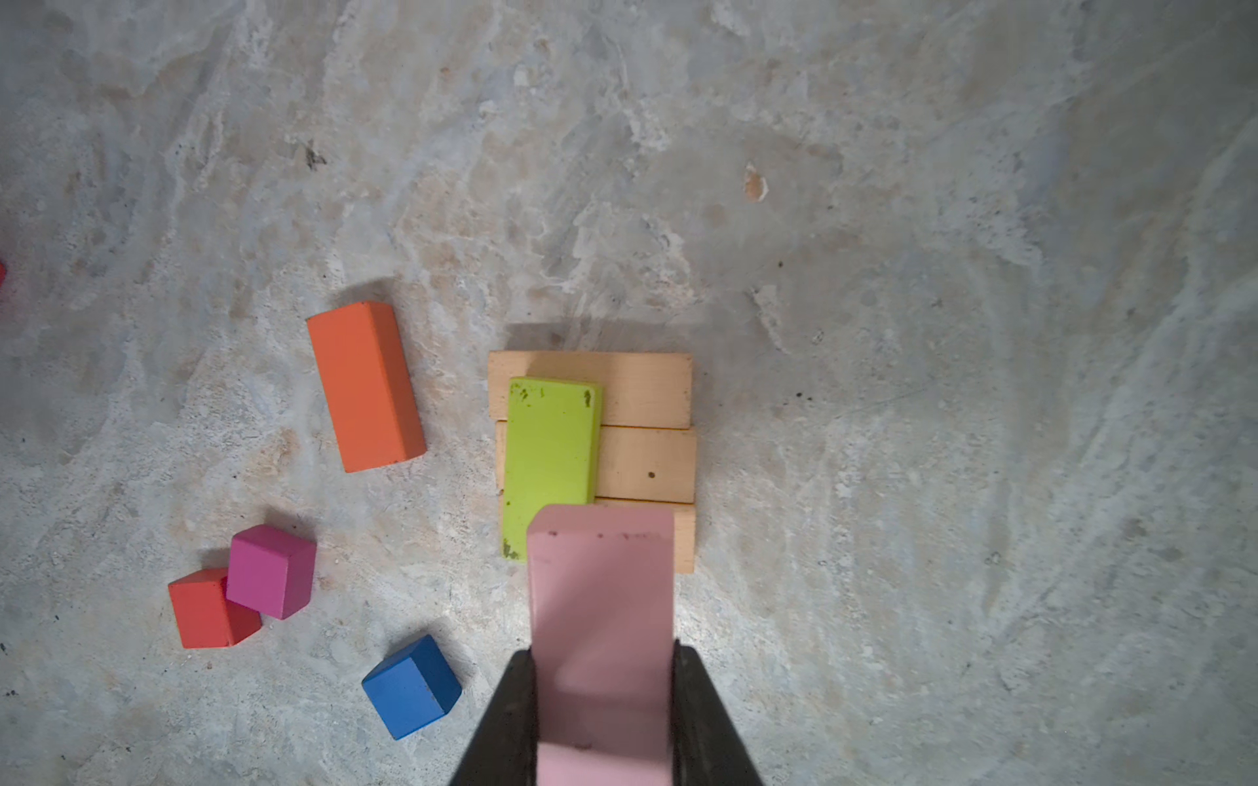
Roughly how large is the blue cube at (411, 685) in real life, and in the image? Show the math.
Real span ≈ 3.1 cm
Edges: (393, 655), (432, 721)
Span in pixels = √((432 − 393)² + (721 − 655)²) = 77 px
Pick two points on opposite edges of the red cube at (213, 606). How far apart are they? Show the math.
Real span ≈ 3.4 cm
Edges: (204, 570), (225, 646)
Span in pixels = √((225 − 204)² + (646 − 570)²) = 79 px
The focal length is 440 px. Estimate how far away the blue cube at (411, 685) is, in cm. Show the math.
Distance from the camera = focal length × real span / span in pixels = 440 × 3.1 / 77 = 17.7 cm
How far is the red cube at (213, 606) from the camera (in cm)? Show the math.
Distance from the camera = focal length × real span / span in pixels = 440 × 3.4 / 79 = 18.9 cm
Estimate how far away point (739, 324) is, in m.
0.161
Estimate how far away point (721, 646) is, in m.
0.177
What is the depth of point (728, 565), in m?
0.172
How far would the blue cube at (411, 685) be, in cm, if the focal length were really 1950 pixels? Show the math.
Distance from the camera = focal length × real span / span in pixels = 1950 × 3.1 / 77 = 78.5 cm
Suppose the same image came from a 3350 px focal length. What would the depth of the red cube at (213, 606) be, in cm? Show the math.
Distance from the camera = focal length × real span / span in pixels = 3350 × 3.4 / 79 = 144.2 cm
